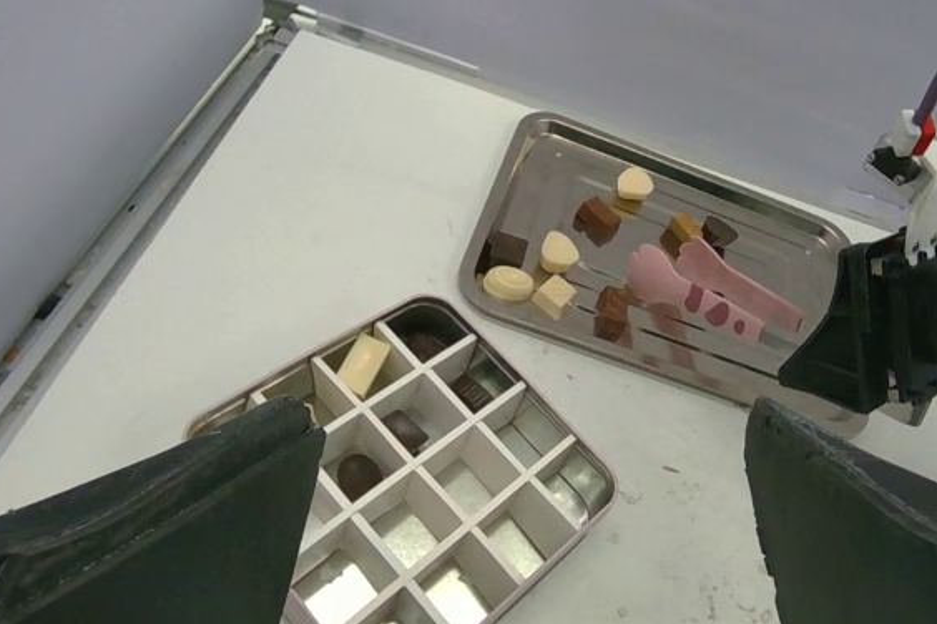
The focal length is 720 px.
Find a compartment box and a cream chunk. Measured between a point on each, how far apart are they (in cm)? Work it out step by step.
Compartment box: at (421, 502), depth ≈ 40.5 cm
Cream chunk: at (363, 362), depth ≈ 43.2 cm
Offset across the image ≈ 8.7 cm
Depth offset = 43.2 - 40.5 = 2.7 cm
Distance = √(offset across the image² + depth offset²) = √(8.7² + 2.7²) = 9.1 cm
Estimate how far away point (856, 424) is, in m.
0.58
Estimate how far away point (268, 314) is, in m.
0.49
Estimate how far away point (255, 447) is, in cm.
11.8
